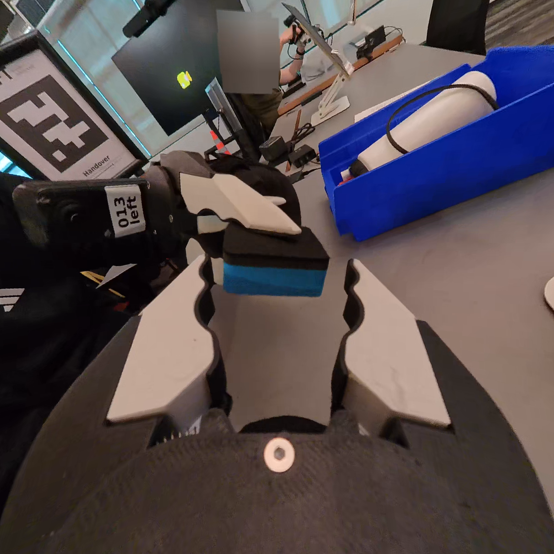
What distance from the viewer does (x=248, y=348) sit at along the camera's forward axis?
0.338m

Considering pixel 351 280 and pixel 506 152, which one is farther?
pixel 506 152

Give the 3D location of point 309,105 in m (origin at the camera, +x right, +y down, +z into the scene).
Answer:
(0.182, -0.961, 1.432)

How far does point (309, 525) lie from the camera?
1.58 inches

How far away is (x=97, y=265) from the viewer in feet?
1.164

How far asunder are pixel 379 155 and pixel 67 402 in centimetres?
45.3

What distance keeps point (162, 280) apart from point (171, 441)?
0.481m

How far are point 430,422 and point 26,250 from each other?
0.445 m

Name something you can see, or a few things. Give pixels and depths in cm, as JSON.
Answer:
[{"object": "placard", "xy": [48, 122], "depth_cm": 60.0}, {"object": "white cylinder", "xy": [433, 118], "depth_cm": 37.2}, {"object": "sponge", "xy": [272, 268], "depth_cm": 11.4}, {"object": "grey bench", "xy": [449, 290], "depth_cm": 25.9}, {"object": "blue bin", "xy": [465, 177], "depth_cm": 30.8}]

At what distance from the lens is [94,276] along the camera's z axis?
474 millimetres

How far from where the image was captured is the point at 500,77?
0.377 meters

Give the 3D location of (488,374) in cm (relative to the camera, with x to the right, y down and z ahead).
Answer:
(16.6, 7.7, 19.5)

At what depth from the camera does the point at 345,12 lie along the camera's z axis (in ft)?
11.995

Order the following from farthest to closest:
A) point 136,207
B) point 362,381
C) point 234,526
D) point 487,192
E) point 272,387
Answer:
1. point 487,192
2. point 272,387
3. point 136,207
4. point 362,381
5. point 234,526

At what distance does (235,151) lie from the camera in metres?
4.443

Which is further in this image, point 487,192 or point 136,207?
point 487,192

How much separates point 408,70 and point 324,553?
133.4 cm

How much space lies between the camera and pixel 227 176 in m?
0.151
